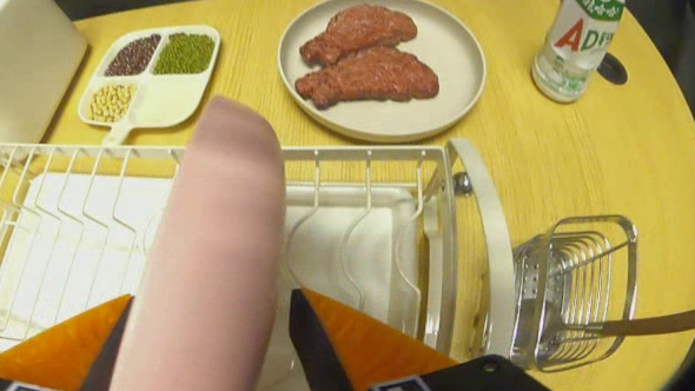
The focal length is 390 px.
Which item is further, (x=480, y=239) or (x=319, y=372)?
(x=480, y=239)

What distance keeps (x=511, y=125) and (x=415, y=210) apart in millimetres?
136

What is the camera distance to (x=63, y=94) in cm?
35.9

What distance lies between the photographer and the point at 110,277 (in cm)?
26.3

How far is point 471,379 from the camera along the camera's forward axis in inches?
3.34

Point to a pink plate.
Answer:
[220, 213]

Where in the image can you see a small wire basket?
(574,272)

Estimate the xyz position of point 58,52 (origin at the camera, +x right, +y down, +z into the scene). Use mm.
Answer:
(-338, -197, 336)

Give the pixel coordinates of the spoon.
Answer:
[650, 322]

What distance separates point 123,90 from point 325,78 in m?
0.225

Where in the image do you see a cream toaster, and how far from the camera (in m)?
[2, 66], 0.252 m

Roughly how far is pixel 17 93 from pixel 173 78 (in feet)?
0.589

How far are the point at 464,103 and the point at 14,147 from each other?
40.2cm

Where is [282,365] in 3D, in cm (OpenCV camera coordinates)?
(-3.4, 13.5, 24.1)

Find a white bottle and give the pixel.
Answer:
[580, 19]

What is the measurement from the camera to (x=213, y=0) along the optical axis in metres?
0.437

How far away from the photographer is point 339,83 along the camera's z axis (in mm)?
334

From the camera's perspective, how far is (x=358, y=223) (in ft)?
0.936

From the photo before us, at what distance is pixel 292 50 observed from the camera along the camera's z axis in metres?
0.366

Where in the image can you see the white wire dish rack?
(344, 152)

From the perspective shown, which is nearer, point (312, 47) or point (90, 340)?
point (90, 340)

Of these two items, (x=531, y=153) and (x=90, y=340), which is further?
(x=531, y=153)

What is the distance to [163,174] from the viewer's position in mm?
307
